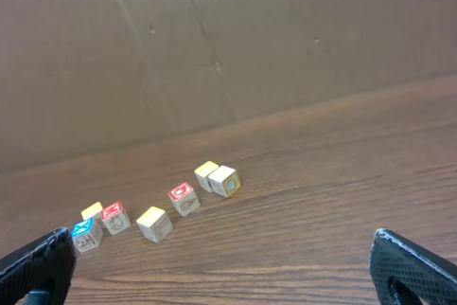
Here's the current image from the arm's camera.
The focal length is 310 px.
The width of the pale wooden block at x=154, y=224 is 1.6 inches.
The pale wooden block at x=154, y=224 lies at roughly 15.3 inches from the camera.
